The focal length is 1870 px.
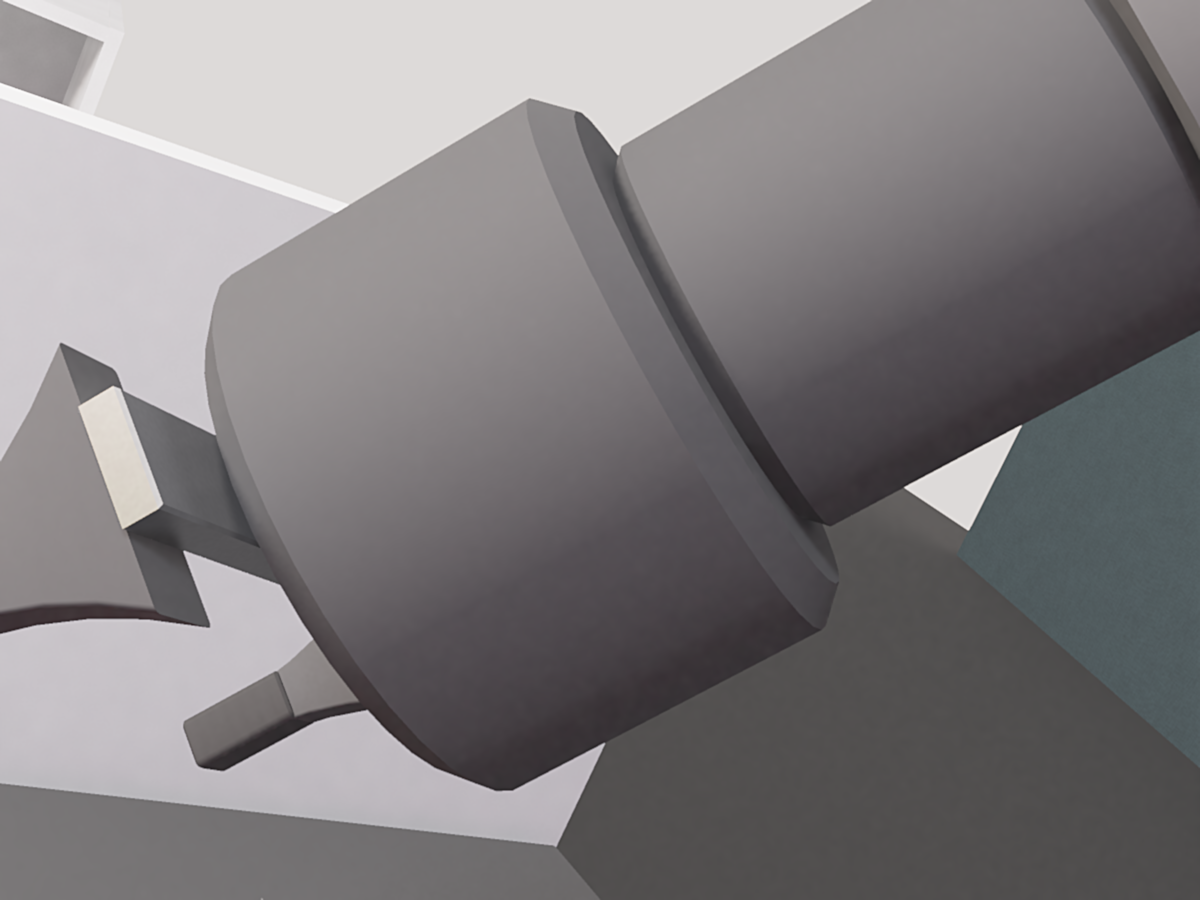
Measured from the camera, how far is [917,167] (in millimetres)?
228

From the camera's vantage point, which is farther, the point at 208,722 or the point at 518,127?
the point at 208,722

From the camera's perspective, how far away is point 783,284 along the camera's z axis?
9.08 inches

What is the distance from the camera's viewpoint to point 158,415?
0.227 metres

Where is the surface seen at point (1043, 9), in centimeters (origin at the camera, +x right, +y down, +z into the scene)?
(5.4, -5.4, 22.8)

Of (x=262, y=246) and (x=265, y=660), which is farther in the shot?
(x=265, y=660)

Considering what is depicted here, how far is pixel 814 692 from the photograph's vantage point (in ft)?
10.710

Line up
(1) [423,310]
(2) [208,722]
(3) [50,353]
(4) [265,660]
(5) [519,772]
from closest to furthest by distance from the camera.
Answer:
(1) [423,310] → (5) [519,772] → (2) [208,722] → (3) [50,353] → (4) [265,660]

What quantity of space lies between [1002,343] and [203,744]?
16.1 centimetres

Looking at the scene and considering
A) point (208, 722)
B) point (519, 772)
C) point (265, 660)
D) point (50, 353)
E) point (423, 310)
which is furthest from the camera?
point (265, 660)

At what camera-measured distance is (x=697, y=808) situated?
8.230ft

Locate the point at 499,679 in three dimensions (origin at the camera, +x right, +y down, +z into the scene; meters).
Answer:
(-0.013, 0.029, 0.236)

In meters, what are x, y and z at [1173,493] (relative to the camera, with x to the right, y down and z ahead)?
(1.335, 0.101, 4.355)

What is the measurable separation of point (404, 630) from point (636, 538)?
31mm

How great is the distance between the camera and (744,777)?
2.702m

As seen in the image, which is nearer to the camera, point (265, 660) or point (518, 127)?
point (518, 127)

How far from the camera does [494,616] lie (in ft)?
0.758

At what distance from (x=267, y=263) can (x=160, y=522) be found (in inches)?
1.95

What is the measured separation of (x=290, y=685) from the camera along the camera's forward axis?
32.1 centimetres

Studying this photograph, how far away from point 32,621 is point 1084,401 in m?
4.756

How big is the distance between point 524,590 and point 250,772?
0.326 m

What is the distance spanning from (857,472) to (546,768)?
0.060 m

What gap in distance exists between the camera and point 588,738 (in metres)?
0.253
